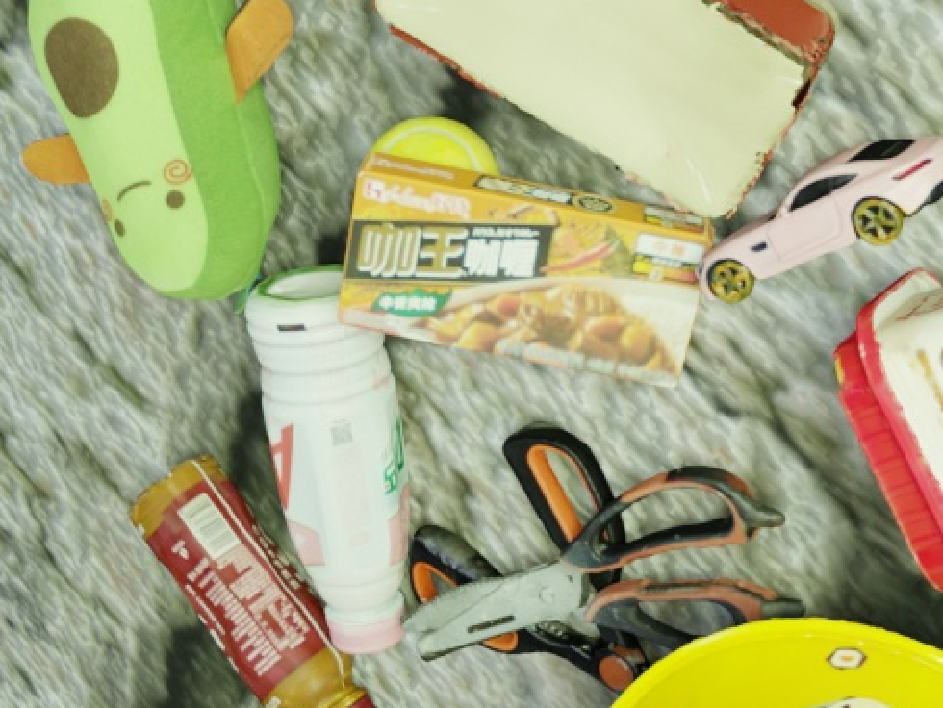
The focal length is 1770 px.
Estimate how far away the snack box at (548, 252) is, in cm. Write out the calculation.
Edge pixels: (348, 235), (699, 304)
Physical size ~ 15.5 cm
Apparent size = sqrt((699 - 348)**2 + (304 - 235)**2) = 358 px
Depth = focal length * physical size / apparent size = 1770 * 15.5 / 358 = 76.6 cm
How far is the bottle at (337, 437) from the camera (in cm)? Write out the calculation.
Edge pixels: (305, 268), (374, 653)
Physical size ~ 19.7 cm
Apparent size = sqrt((374 - 305)**2 + (653 - 268)**2) = 391 px
Depth = focal length * physical size / apparent size = 1770 * 19.7 / 391 = 89.2 cm
